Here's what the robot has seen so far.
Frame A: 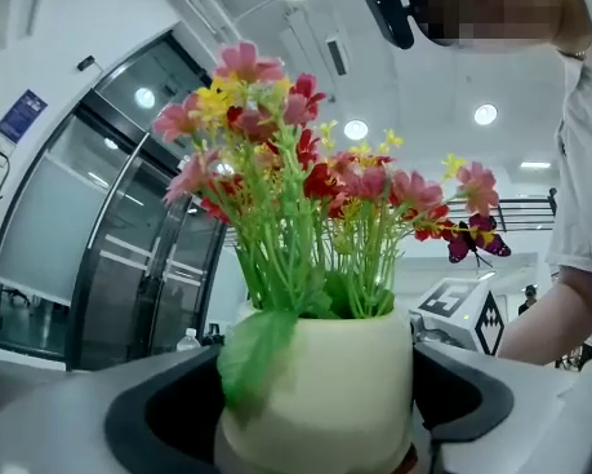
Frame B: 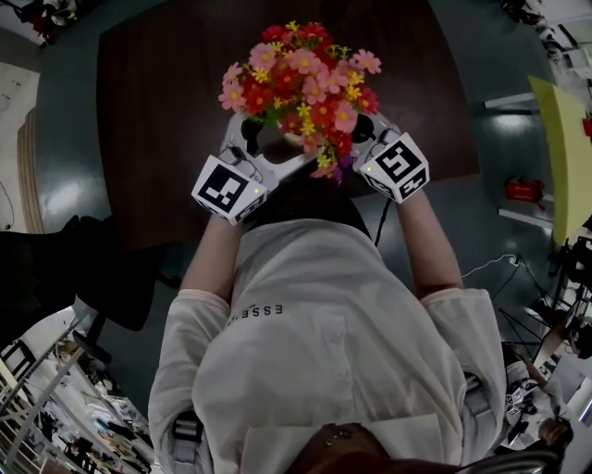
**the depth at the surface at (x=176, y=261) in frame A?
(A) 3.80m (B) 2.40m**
B

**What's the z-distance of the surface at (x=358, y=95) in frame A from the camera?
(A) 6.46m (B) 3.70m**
B

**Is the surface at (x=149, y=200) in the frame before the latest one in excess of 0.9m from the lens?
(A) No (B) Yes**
B

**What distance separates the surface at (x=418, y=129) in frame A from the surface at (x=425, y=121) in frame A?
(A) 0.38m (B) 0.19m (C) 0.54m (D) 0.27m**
D

